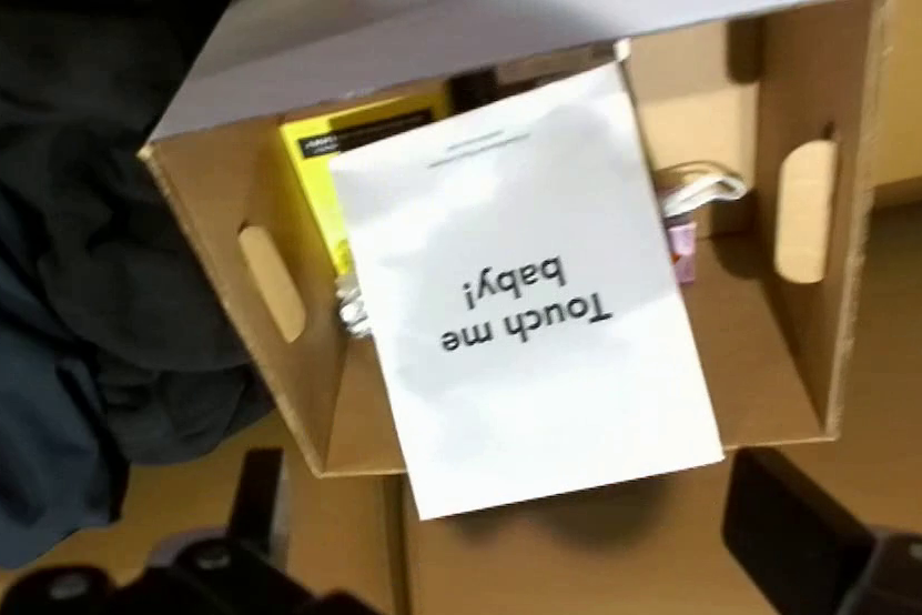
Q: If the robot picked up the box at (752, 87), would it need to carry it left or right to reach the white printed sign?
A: Left.
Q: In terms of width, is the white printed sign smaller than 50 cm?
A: Yes.
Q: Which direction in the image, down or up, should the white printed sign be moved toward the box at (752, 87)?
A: Up.
